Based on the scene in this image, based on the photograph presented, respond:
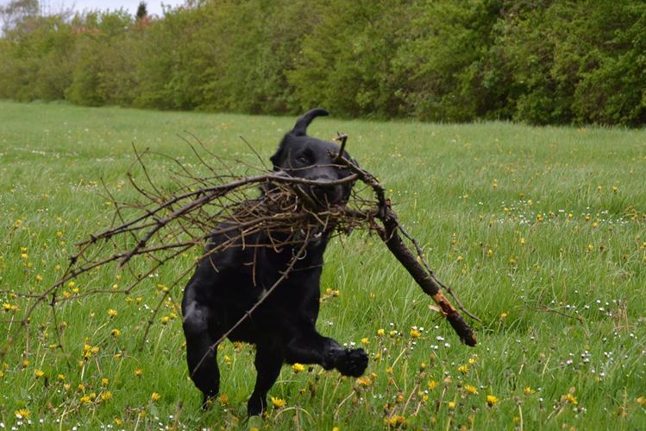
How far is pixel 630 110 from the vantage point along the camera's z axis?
22.5 m

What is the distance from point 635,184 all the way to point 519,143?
5.96 metres

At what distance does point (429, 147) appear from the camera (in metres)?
15.2

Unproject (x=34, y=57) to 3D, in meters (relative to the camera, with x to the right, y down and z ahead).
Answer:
(-20.49, -11.24, 57.25)

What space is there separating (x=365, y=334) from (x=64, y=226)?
3.10 metres

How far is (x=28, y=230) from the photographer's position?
20.4 ft

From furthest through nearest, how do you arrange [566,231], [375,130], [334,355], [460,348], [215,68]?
1. [215,68]
2. [375,130]
3. [566,231]
4. [460,348]
5. [334,355]

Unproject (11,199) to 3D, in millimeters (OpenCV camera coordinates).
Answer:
(-3097, -154, 7997)

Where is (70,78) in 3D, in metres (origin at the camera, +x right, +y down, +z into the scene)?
(-16.67, -9.06, 53.28)

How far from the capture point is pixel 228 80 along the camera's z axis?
129 ft

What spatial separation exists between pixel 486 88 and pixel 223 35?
18.3 metres

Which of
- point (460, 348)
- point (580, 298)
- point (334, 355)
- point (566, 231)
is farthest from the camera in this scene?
point (566, 231)

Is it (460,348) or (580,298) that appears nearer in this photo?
(460,348)

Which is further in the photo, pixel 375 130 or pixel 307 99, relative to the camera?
pixel 307 99

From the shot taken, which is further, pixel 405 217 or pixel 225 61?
pixel 225 61

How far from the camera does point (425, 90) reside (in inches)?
1142

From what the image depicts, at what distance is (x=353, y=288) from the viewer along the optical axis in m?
5.20

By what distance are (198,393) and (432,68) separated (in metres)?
24.6

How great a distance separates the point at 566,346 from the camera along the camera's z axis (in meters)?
4.39

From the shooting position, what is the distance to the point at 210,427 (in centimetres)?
332

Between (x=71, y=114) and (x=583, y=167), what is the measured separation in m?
29.5

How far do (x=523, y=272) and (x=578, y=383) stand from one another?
1.83 m

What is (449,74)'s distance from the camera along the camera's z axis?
2795 cm
